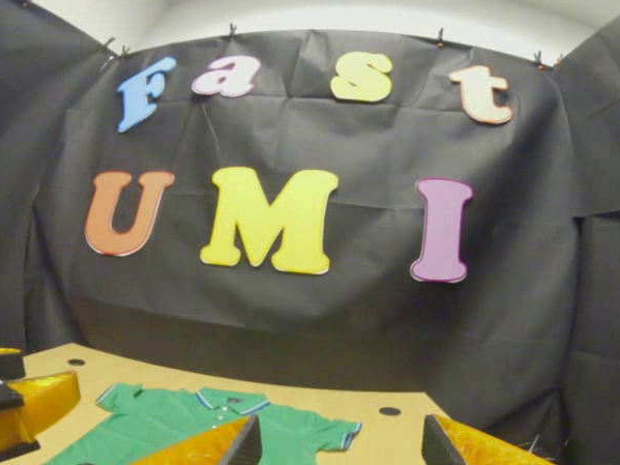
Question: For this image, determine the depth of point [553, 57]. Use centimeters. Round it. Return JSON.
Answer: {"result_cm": 90}

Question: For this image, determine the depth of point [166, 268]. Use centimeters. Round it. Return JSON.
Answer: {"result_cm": 86}

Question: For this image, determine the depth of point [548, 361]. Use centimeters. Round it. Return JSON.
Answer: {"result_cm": 64}

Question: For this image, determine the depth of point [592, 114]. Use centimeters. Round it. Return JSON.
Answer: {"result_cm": 66}

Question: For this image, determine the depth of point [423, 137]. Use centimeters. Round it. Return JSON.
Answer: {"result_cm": 91}

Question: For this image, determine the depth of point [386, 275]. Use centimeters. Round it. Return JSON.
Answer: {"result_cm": 80}

